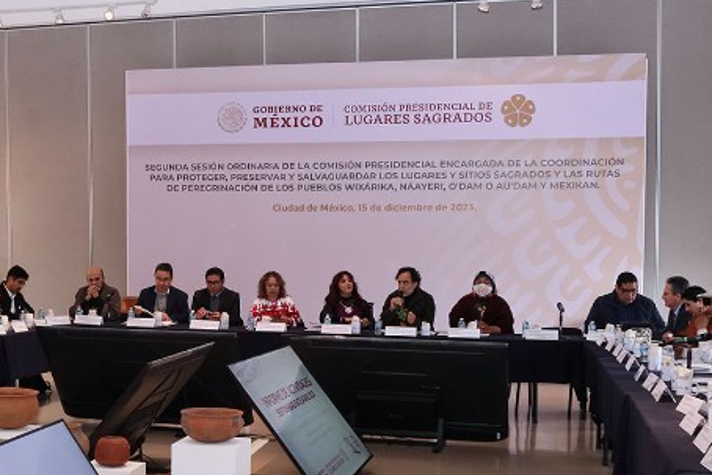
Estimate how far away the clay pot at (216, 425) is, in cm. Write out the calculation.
Edges: (181, 425), (244, 425)
Real size ≈ 25.0 cm
Apparent size = 244 - 181 = 63 px
Focal length ≈ 1150 px
Distance from the camera = focal length * real size / apparent size = 1150 * 25.0 / 63 = 456.3 cm
